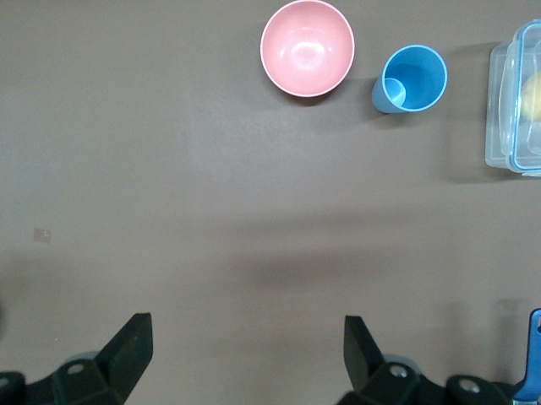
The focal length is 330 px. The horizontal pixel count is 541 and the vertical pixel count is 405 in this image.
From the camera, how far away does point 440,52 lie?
20.31 inches

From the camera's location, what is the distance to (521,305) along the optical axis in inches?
21.96

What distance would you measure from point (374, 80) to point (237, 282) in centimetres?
40.5

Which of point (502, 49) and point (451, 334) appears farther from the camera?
point (451, 334)

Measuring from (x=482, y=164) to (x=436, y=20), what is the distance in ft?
0.794

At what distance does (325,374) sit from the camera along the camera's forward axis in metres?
0.584

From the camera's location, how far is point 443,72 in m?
0.420

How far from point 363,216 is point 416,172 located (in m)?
0.112

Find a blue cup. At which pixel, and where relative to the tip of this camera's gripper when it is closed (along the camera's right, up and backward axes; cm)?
[412, 78], offset (22.0, 24.8, -32.4)

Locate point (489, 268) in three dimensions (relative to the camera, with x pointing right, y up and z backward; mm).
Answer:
(370, -111, -552)

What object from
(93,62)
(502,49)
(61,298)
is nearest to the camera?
(502,49)

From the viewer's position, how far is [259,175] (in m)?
0.546

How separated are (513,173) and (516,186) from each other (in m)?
0.022

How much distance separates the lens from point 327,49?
501 mm

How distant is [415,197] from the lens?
0.542 metres

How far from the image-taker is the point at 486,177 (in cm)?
53.5

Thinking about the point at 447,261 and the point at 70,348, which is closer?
the point at 447,261

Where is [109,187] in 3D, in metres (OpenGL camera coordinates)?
(-0.279, 0.028, -0.557)

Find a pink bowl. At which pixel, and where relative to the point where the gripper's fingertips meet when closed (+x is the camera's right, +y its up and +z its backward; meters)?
(307, 46), offset (0.065, 0.305, -0.343)

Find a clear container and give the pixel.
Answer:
(515, 99)
